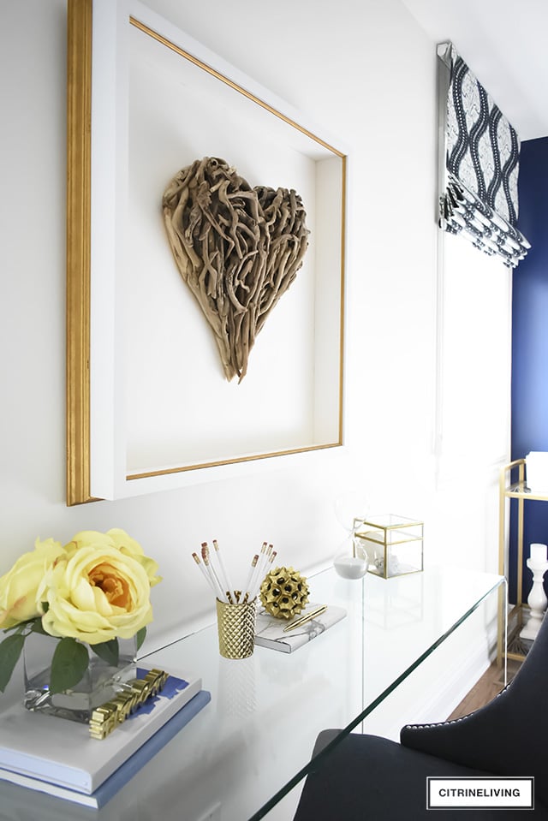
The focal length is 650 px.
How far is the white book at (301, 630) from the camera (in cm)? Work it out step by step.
Opposite edges: (255, 630), (345, 617)
True size ≈ 17.2 cm
Apparent size = sqrt((345 - 255)^2 + (630 - 617)^2) = 91 px
Depth = focal length * true size / apparent size = 650 * 17.2 / 91 = 122.9 cm
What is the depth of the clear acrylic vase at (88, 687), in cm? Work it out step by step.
Opposite edges: (22, 673), (136, 673)
True size ≈ 14.6 cm
Apparent size = 136 - 22 = 114 px
Depth = focal length * true size / apparent size = 650 * 14.6 / 114 = 83.2 cm
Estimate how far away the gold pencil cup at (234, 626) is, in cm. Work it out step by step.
Opposite edges: (237, 603), (237, 660)
True size ≈ 9.6 cm
Apparent size = 660 - 603 = 57 px
Depth = focal length * true size / apparent size = 650 * 9.6 / 57 = 109.5 cm
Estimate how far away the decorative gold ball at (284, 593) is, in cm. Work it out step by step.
Opposite edges: (283, 566), (283, 620)
True size ≈ 10.4 cm
Apparent size = 620 - 566 = 54 px
Depth = focal length * true size / apparent size = 650 * 10.4 / 54 = 125.2 cm
